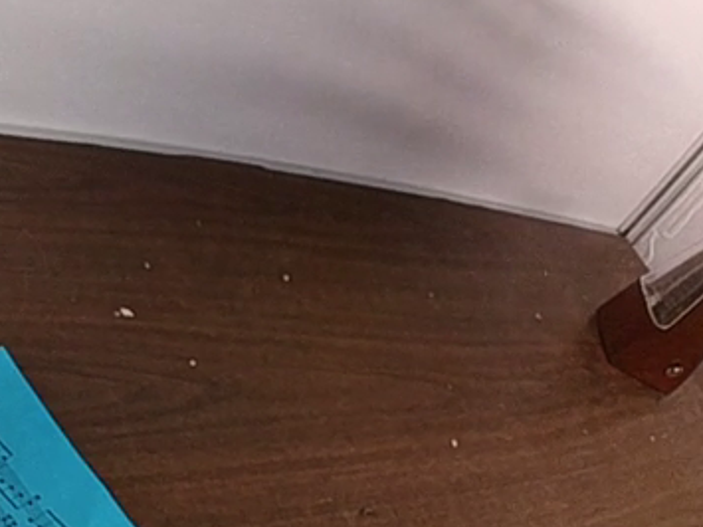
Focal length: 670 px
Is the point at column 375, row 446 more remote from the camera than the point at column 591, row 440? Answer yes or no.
no

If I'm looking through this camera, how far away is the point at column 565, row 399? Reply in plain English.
It's 57.9 cm away.

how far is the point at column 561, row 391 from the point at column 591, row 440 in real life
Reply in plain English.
It comes to 5.4 cm.

